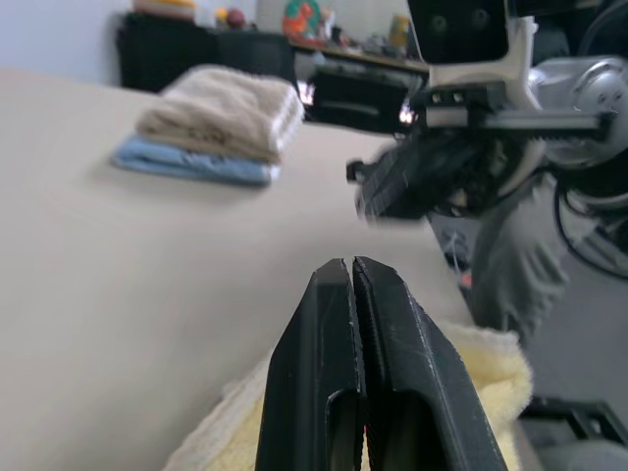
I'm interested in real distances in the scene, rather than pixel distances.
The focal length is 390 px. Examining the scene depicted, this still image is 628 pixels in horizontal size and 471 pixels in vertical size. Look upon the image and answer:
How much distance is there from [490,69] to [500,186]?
56 mm

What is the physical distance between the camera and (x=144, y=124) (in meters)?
0.403

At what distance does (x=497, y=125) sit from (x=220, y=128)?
11.63 inches

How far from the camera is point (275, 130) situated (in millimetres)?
404

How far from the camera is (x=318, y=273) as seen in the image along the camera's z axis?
86 millimetres

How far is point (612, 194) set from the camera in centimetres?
26.2

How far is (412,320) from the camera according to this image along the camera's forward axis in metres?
0.069

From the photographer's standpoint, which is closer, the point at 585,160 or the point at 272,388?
the point at 272,388

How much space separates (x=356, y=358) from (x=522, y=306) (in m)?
0.916

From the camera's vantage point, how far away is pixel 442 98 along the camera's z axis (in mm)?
178

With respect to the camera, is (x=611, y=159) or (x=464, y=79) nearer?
(x=464, y=79)

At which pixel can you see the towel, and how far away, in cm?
(487,357), 17.7 cm

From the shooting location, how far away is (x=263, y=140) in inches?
15.74

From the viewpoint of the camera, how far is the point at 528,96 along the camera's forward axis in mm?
183

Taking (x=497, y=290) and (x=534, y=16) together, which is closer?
(x=534, y=16)

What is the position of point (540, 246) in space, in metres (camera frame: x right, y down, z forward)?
(0.478, 0.017, 0.821)

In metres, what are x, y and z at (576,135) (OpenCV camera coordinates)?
(0.108, -0.043, 0.159)
